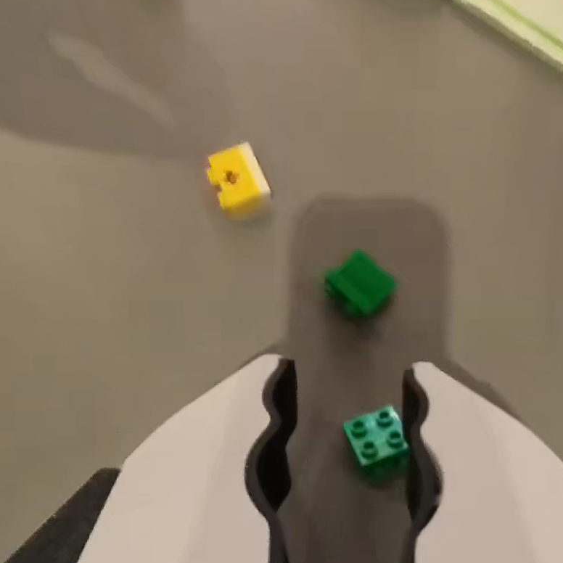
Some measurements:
<question>How far is the point at (440, 326) from me, looking through this camera in inches?</question>
<answer>Maybe 7.0 inches.</answer>
<question>Checking: how far is the point at (166, 294) from my camera right now in inches?</question>
<answer>Around 7.2 inches.</answer>
<question>The point at (134, 406) vs the point at (111, 133): is the first one farther from the camera? True or false?</question>
<answer>False</answer>
<question>From the camera, how far is the point at (494, 149) in inches?</question>
<answer>About 7.7 inches from the camera.</answer>
